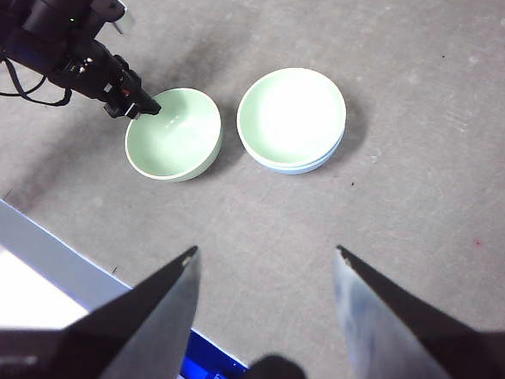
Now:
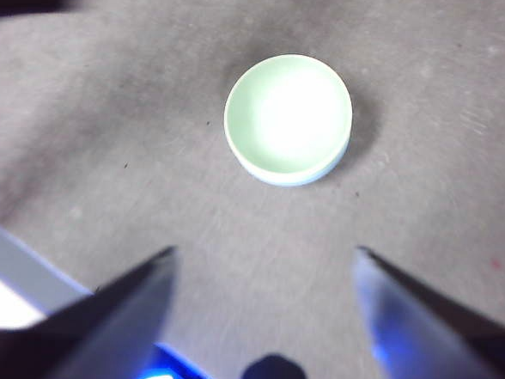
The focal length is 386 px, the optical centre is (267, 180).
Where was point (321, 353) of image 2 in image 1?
[320, 324]
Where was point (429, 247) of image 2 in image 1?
[418, 228]
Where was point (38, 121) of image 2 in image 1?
[65, 122]
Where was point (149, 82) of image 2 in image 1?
[167, 88]
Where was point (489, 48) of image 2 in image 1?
[470, 58]
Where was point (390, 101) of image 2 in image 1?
[381, 104]
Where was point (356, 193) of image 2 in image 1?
[352, 183]
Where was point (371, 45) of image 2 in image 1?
[364, 57]
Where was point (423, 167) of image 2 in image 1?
[412, 159]
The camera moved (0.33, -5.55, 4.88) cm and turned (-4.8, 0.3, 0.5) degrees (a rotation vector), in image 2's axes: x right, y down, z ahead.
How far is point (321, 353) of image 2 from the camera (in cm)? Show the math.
In image 1: (320, 324)
Lens distortion: small
Corrected for the turn = (320, 324) rotated by (4.8, -0.3, -0.5) degrees = (318, 288)
Parallax in y = 288 - 353 = -65 px
Pixels from centre = 288 - 180 = 108 px
Depth = (focal length · move down - pixels from centre · move ahead) / parallax = (386 · (-5.55) - 108 · 4.88) / (-65) = (-2142.3 - 527.04) / (-65) = -2669.34 / (-65) = 41.1 cm
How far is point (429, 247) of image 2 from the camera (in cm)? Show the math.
In image 1: (418, 228)
Lens distortion: small
Corrected for the turn = (418, 228) rotated by (4.8, -0.3, -0.5) degrees = (415, 194)
Parallax in y = 194 - 247 = -53 px
Pixels from centre = 194 - 180 = 14 px
Depth = (focal length · move down - pixels from centre · move ahead) / parallax = (386 · (-5.55) - 14 · 4.88) / (-53) = (-2142.3 - 68.32) / (-53) = -2210.62 / (-53) = 41.7 cm
